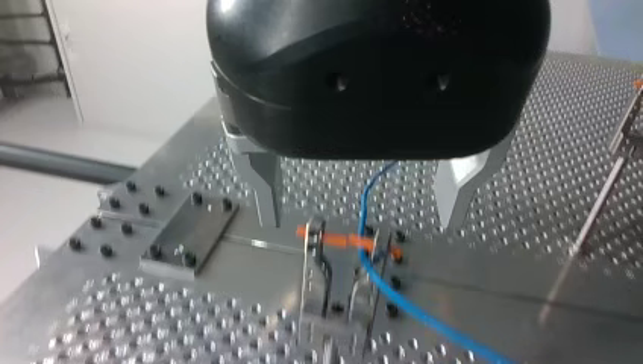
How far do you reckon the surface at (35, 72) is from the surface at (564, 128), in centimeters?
218.7 cm
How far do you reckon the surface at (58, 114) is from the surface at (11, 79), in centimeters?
26.7 cm
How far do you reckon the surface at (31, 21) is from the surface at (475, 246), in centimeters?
214.5 cm
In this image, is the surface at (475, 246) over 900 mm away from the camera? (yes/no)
no
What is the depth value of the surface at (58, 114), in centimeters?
198.9 cm
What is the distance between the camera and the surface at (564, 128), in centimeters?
65.4 cm
